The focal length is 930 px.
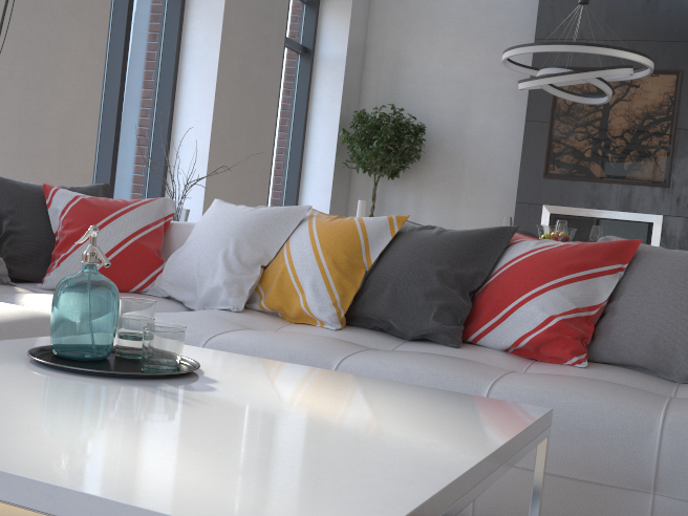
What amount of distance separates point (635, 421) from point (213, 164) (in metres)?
5.10

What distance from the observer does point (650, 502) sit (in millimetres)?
2144

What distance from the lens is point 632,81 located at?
8000 mm

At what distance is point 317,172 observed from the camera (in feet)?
29.5

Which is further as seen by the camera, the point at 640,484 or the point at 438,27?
the point at 438,27

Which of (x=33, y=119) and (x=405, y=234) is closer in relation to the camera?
(x=405, y=234)

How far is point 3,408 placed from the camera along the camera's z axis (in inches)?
51.9

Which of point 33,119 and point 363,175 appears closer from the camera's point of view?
point 33,119

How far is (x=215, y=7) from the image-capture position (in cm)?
681

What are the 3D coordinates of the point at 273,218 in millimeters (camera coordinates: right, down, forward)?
(-257, -143, 3370)

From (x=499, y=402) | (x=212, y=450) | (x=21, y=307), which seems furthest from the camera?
(x=21, y=307)

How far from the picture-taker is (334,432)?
141 cm

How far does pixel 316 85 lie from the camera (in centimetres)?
901

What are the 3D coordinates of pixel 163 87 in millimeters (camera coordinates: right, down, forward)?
(-1349, -1270, 6904)

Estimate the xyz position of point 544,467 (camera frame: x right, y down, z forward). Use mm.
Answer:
(397, 414, 1851)

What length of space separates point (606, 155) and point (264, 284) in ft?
18.1

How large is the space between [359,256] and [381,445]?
183 cm

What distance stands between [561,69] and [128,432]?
17.7 ft

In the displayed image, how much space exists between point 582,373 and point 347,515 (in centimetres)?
180

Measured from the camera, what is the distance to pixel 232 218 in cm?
340

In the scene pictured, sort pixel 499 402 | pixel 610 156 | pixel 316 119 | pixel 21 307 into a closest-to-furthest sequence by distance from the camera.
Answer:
pixel 499 402, pixel 21 307, pixel 610 156, pixel 316 119

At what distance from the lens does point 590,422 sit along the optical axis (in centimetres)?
221

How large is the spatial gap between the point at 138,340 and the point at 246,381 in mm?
257
